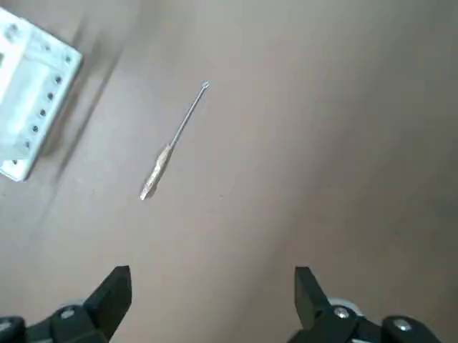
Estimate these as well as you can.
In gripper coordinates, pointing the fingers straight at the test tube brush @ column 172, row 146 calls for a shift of 77 mm left and 63 mm up.
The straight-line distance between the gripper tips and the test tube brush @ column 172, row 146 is 280 mm.
